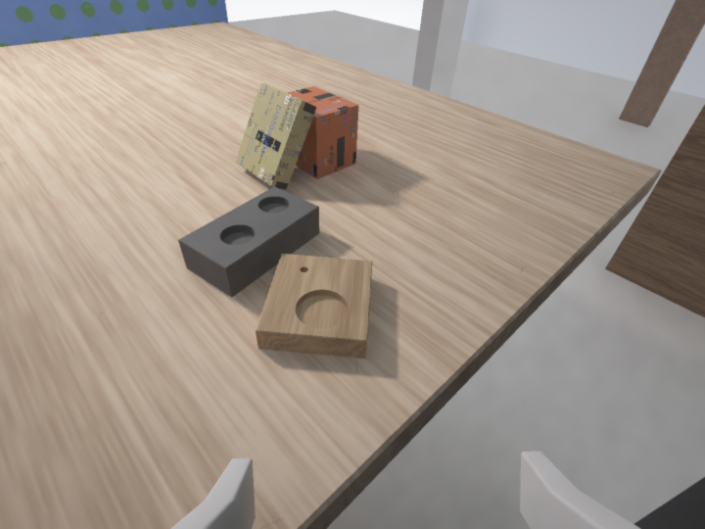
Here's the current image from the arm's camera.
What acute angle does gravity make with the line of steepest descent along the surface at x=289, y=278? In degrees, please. 90 deg
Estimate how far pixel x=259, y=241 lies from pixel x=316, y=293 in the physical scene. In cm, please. 5.2 cm
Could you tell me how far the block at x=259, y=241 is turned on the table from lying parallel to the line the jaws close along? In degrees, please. 54 deg
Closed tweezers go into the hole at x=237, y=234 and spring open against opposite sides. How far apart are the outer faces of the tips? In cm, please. 2.2 cm
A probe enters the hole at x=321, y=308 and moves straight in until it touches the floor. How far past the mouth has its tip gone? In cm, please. 0.5 cm
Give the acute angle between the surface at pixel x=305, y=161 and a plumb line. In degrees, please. 0 deg
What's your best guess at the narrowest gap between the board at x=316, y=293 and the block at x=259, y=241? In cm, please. 0.8 cm
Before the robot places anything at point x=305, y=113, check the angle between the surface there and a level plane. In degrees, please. 90 deg
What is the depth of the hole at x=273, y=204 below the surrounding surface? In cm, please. 0.6 cm
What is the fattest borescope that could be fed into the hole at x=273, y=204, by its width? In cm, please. 2.2 cm
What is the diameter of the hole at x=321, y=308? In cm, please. 3.0 cm
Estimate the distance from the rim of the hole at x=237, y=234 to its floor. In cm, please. 0.6 cm
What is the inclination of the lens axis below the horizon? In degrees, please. 41 deg
